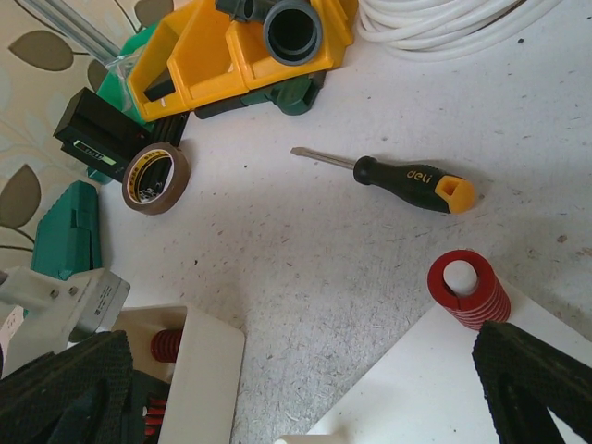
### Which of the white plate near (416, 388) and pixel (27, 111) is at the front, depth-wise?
The white plate near (416, 388)

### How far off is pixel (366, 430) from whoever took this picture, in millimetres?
224 millimetres

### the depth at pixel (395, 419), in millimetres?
217 millimetres

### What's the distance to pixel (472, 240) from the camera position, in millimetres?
238 millimetres

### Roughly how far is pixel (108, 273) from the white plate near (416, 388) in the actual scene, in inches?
7.9 inches

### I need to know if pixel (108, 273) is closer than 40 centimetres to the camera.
Yes

